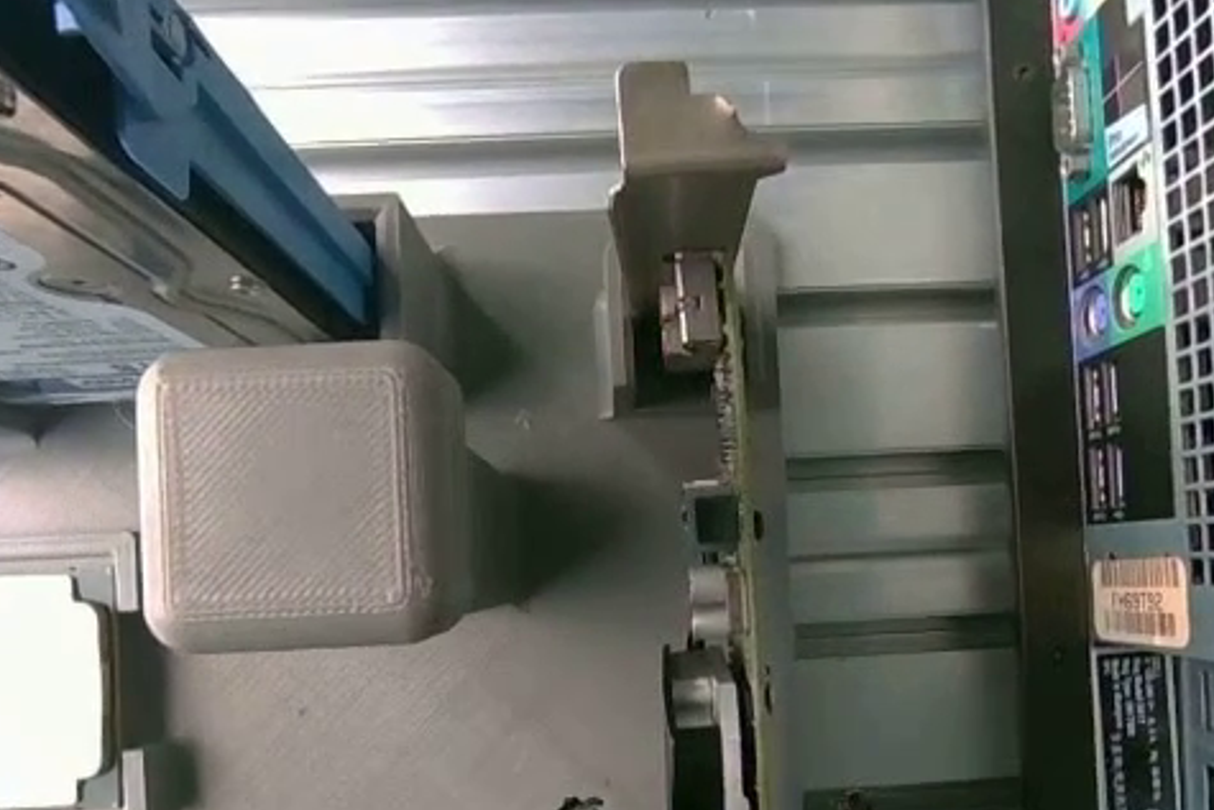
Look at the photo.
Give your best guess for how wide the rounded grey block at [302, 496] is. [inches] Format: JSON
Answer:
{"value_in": 1.2}
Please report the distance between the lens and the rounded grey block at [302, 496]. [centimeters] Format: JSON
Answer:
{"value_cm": 9.2}
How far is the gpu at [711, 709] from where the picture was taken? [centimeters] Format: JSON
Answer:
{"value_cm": 16.0}
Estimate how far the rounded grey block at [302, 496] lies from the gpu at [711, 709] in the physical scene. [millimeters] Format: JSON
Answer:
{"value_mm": 85}
